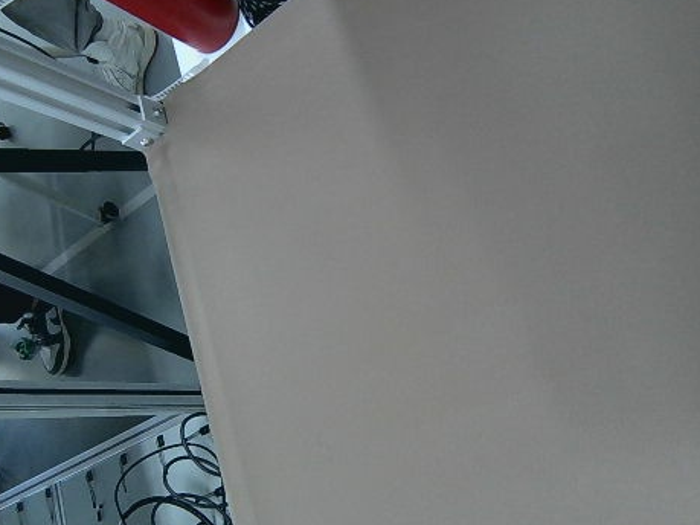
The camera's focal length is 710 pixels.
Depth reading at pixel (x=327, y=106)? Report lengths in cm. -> Somewhere near 50.6 cm.
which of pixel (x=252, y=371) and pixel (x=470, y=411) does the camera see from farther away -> Pixel (x=252, y=371) sits farther back.
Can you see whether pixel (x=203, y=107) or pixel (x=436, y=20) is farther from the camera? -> Pixel (x=203, y=107) is deeper.
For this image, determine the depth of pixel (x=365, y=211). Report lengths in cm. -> Depth: 47.9 cm.
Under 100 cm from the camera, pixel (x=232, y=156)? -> Yes
